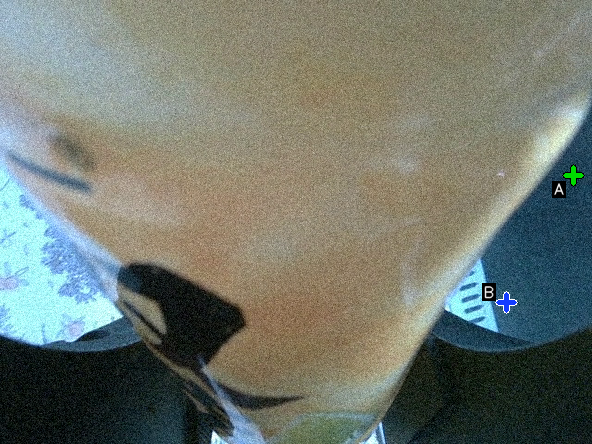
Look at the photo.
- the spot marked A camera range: 13.6 inches
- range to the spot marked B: 13.2 inches
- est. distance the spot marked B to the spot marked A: 5.5 inches
